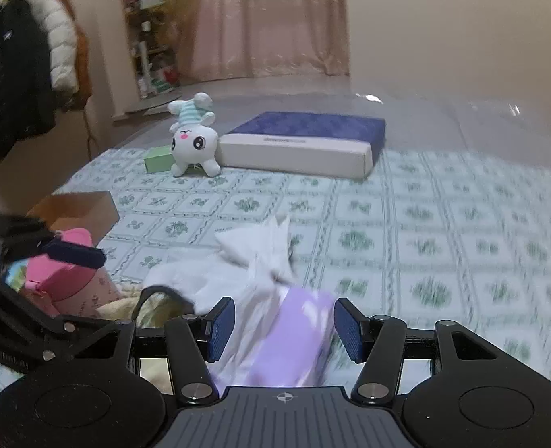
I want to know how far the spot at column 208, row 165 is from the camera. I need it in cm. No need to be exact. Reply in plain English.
From the viewpoint of this photo, the spot at column 208, row 165 is 65 centimeters away.
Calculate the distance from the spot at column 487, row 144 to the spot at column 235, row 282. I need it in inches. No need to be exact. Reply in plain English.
In the real scene, the spot at column 487, row 144 and the spot at column 235, row 282 are separated by 31 inches, point to point.
